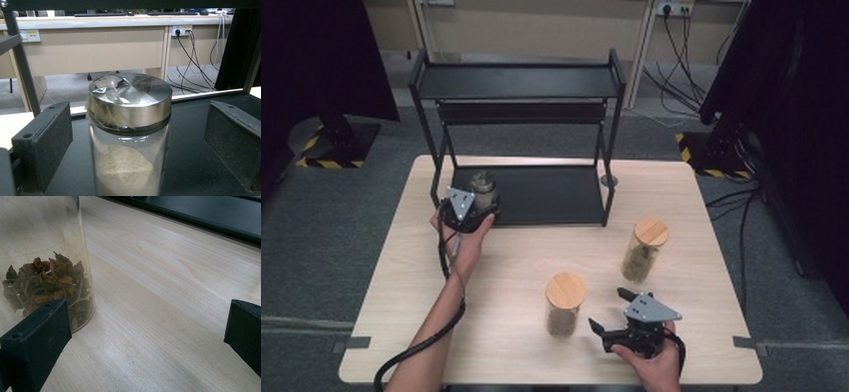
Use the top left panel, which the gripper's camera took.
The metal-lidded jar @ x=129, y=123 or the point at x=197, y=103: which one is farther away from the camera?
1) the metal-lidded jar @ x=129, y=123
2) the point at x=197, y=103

2

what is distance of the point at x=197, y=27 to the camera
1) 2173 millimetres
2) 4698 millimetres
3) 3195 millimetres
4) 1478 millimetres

4

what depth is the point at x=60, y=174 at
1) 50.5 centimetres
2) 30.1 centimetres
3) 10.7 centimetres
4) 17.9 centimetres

4

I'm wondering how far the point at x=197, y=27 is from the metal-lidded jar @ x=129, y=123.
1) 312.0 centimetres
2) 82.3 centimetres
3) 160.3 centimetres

3

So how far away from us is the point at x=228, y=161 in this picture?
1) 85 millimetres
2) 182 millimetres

1

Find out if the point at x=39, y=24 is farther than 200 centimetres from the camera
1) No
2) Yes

1

